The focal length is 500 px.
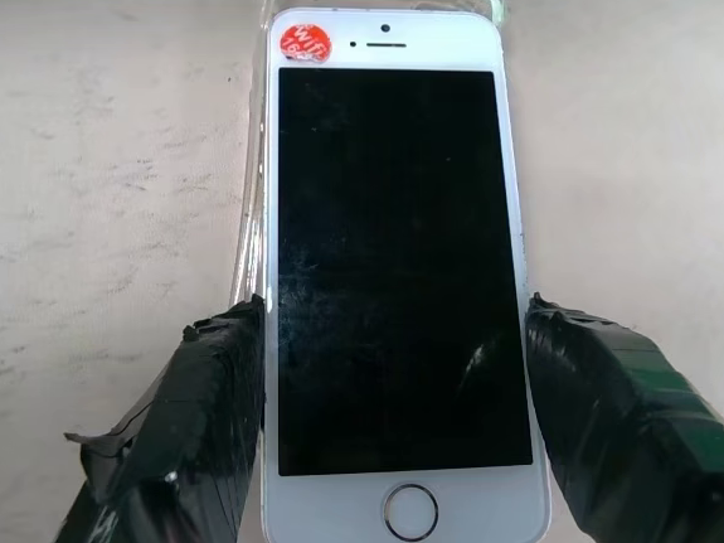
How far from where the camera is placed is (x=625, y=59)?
0.456 feet

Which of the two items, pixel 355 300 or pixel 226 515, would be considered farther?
pixel 355 300

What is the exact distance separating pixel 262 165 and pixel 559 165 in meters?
0.075

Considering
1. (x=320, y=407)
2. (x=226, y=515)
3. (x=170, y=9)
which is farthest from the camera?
(x=170, y=9)

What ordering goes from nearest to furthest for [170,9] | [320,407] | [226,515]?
[226,515] < [320,407] < [170,9]

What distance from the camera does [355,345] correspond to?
9.7 centimetres

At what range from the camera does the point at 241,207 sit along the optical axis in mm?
113

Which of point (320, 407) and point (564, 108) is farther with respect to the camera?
point (564, 108)

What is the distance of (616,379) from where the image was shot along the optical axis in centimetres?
6.8

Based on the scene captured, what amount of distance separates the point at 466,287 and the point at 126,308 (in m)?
0.072

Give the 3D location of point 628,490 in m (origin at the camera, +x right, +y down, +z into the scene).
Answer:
(0.034, 0.028, 0.064)

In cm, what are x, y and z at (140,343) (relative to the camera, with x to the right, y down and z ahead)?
(-4.7, 1.5, 10.3)

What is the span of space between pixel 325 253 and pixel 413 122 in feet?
0.120

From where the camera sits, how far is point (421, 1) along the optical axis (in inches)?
5.23

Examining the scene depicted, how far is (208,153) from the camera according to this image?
0.374 feet

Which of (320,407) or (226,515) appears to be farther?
(320,407)

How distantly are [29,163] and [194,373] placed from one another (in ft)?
0.248

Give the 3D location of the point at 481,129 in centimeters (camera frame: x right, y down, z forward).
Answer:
(2.7, -3.2, 11.4)

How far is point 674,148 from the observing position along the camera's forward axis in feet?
0.444

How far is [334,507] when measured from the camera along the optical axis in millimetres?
89

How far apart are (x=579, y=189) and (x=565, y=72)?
0.033 meters

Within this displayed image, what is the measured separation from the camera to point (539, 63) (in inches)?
5.29

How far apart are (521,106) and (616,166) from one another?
29 mm
